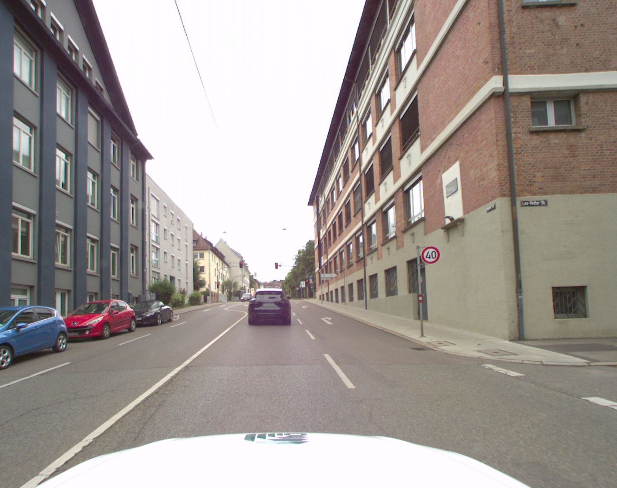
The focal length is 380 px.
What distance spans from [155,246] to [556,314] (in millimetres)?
37428

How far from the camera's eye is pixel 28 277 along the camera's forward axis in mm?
15032

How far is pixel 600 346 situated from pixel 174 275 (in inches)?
1755

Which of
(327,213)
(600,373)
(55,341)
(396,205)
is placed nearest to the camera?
(600,373)

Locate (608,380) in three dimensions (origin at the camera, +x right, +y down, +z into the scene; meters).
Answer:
(4.76, 2.20, 6.45)

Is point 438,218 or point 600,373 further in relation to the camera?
point 438,218

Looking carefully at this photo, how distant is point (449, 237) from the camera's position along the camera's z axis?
14891mm

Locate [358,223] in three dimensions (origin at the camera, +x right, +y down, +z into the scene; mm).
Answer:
(3671, -1484, 30560)

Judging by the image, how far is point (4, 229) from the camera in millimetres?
13595

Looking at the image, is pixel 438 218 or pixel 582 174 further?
pixel 438 218

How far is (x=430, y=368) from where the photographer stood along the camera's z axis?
24.4ft

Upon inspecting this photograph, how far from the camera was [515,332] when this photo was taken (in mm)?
11066

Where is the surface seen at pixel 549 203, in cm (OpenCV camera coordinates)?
(674, -105, 1181)

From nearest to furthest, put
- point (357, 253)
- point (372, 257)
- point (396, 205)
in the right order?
point (396, 205), point (372, 257), point (357, 253)

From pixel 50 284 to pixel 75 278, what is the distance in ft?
7.93

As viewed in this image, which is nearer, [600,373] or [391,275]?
[600,373]

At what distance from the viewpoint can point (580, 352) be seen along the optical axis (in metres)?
8.93

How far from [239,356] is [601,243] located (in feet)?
34.7

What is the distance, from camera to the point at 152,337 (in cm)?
1357

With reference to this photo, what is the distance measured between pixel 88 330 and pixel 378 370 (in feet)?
34.7

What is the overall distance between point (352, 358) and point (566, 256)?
7.28 metres

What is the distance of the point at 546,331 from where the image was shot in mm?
11154

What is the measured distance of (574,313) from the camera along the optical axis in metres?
11.6
